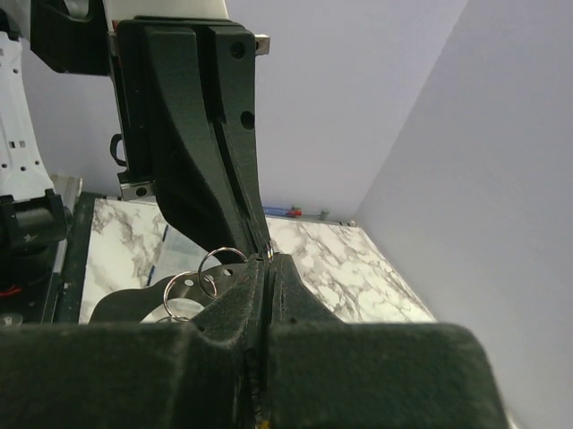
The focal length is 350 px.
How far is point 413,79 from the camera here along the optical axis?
0.881 m

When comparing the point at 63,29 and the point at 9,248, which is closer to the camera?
the point at 63,29

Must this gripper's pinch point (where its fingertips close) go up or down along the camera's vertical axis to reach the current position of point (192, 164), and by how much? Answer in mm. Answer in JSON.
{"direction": "up", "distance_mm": 44}

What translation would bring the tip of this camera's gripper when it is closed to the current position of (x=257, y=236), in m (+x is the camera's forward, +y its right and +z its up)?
(0.018, -0.009, 0.010)

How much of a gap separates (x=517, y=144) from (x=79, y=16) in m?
0.741

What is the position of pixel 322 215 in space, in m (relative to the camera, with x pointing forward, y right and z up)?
(1.043, 0.099, 0.004)

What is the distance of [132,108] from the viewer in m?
0.169

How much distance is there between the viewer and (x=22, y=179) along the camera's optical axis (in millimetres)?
423

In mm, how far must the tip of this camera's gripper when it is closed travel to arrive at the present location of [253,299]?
57

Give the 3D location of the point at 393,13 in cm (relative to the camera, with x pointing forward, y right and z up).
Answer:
(76.5, 23.0, 44.9)

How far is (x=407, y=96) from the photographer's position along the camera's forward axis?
904mm

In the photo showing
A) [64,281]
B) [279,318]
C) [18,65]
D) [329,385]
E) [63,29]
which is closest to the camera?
[329,385]

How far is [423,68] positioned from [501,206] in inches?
15.83

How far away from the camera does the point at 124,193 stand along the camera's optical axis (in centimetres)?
19.6

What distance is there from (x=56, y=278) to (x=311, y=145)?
615 millimetres

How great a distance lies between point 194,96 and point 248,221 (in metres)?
0.062

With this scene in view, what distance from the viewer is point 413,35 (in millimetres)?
810

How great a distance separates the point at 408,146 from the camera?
934 millimetres

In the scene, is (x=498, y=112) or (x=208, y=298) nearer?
(x=208, y=298)

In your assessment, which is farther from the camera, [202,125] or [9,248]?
[9,248]

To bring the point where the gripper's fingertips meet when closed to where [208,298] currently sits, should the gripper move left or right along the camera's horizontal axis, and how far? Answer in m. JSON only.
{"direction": "left", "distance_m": 0.031}

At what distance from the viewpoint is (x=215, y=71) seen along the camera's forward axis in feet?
0.539

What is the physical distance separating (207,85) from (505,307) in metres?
0.726

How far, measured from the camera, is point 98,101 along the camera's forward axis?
671mm

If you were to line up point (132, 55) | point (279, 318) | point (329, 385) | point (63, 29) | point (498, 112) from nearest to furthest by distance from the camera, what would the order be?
point (329, 385) < point (279, 318) < point (132, 55) < point (63, 29) < point (498, 112)

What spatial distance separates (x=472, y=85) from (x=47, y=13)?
2.648 feet

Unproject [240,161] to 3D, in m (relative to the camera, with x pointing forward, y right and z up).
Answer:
(0.171, -0.024, 0.027)
